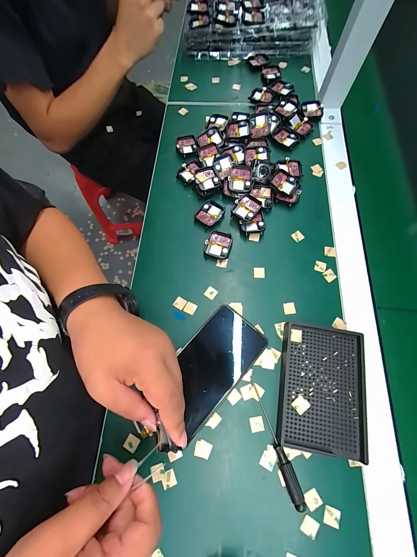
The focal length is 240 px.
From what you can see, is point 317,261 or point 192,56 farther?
point 192,56

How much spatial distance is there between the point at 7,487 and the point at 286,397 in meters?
0.266

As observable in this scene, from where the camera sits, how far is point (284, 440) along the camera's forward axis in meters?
0.261

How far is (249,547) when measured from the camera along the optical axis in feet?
0.788

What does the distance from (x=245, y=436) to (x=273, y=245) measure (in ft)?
0.846

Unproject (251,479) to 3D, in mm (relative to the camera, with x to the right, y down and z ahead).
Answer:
(47, 222, 260)

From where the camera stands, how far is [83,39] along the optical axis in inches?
20.46

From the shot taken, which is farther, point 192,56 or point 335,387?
point 192,56

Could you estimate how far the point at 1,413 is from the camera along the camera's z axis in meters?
0.180

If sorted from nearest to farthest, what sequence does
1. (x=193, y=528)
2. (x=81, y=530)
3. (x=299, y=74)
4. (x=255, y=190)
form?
1. (x=81, y=530)
2. (x=193, y=528)
3. (x=255, y=190)
4. (x=299, y=74)

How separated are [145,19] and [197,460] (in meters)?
0.710

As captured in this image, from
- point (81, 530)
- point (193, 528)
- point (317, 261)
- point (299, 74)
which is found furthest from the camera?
point (299, 74)

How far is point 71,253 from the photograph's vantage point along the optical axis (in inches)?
11.58

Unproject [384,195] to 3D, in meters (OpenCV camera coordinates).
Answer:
(0.597, -0.280, 0.799)

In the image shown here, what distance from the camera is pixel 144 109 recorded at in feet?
2.389

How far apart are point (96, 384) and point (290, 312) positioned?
245 mm

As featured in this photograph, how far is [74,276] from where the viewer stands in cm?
27.7

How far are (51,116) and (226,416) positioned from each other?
0.664 m

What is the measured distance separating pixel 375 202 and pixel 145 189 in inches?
31.03

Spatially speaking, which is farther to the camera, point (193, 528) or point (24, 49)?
point (24, 49)

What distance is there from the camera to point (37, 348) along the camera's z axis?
8.20 inches

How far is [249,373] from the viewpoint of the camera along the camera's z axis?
297mm

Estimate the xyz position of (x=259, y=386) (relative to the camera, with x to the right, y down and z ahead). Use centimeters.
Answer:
(6.4, 13.3, 29.3)
